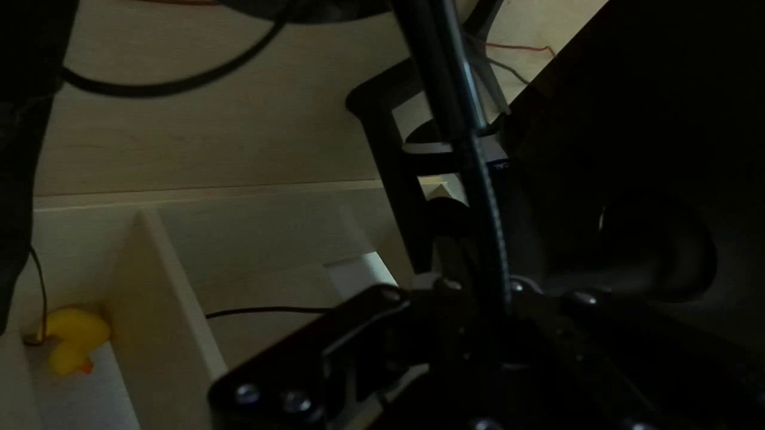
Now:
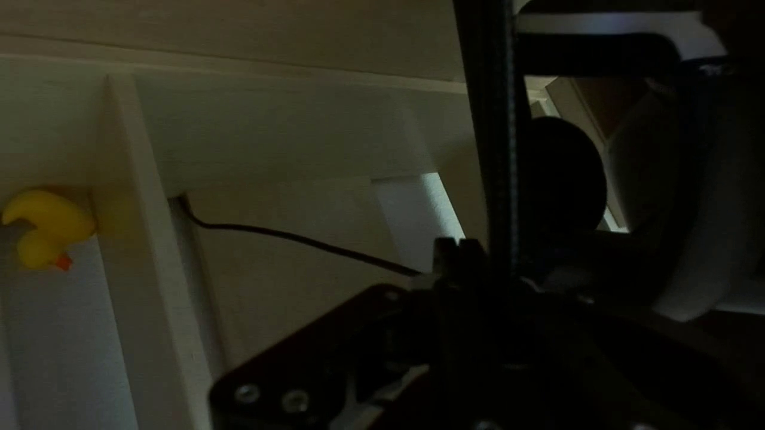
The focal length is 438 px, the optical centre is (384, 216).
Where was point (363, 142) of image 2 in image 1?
[315, 234]
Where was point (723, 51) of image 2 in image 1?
[506, 156]
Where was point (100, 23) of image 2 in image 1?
[143, 180]
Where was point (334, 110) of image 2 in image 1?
[293, 213]
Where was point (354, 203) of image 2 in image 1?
[313, 285]
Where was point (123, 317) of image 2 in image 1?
[148, 398]
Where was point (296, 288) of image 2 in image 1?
hidden
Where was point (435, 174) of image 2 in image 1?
[374, 253]
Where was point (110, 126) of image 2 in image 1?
[141, 247]
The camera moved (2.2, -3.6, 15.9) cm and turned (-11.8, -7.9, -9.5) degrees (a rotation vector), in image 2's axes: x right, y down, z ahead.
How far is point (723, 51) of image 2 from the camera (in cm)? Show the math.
Match in image 1: (506, 156)
Lens distortion: small
With the camera's turn undone = (506, 156) rotated by (11.8, 7.9, 9.5) degrees = (599, 84)
Disparity in x = 599 - 723 = -124 px
Pixels from centre = 599 - 384 = 215 px
Depth = (focal length * move right - pixels from centre * move ahead) / disparity = (438 * 2.2 - 215 * 15.9) / (-124) = (963.6 - 3418.5) / (-124) = -2454.9 / (-124) = 19.8 cm
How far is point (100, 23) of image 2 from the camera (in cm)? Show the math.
Match in image 1: (143, 180)
Lens distortion: small
With the camera's turn undone = (143, 180) rotated by (11.8, 7.9, 9.5) degrees = (224, 57)
Disparity in x = 224 - 100 = 124 px
Pixels from centre = 224 - 384 = -160 px
Depth = (focal length * move right - pixels from centre * move ahead) / disparity = (438 * 2.2 - (-160) * 15.9) / 124 = (963.6 - (-2544)) / 124 = 3507.6 / 124 = 28.3 cm
